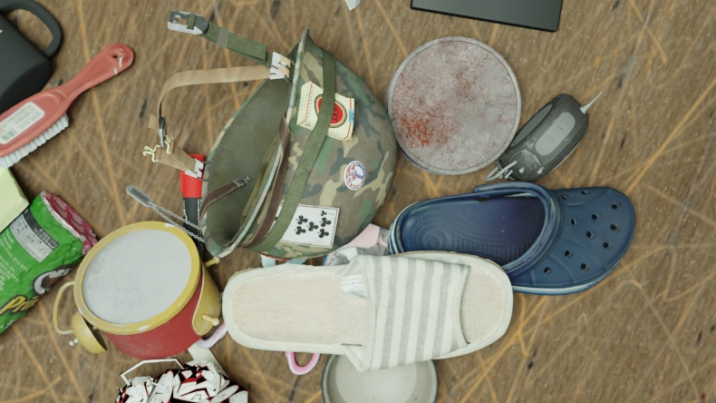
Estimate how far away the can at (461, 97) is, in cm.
82.0
